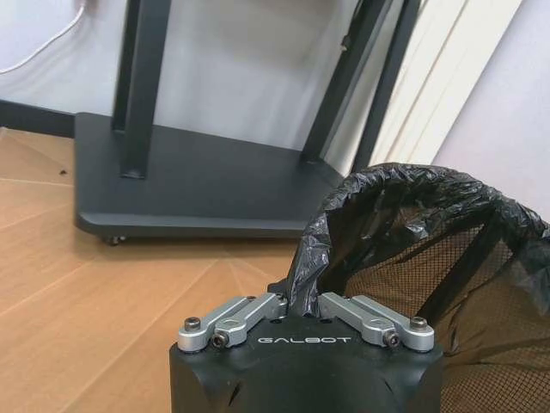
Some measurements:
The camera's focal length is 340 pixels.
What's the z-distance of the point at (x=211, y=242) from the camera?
About 65.9 centimeters.
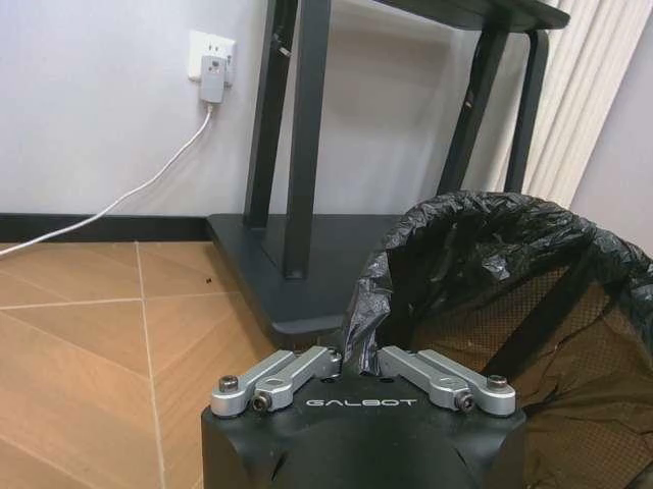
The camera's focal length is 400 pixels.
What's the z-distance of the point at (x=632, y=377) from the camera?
About 22.4 centimeters.
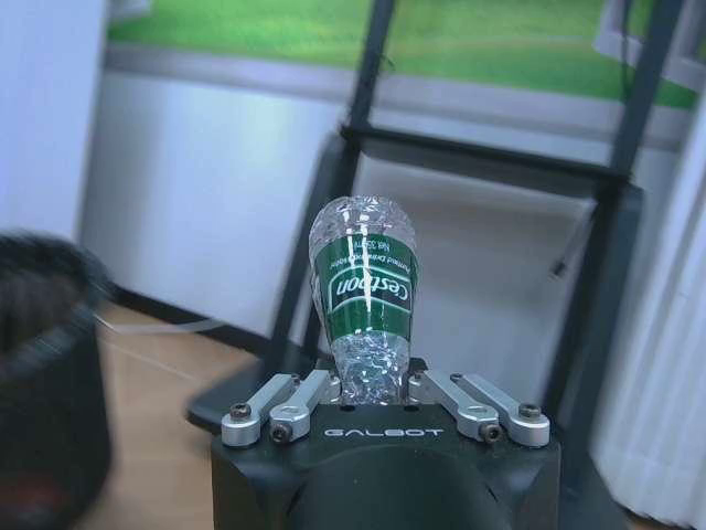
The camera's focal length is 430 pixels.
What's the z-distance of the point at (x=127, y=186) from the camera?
About 128.7 centimeters.
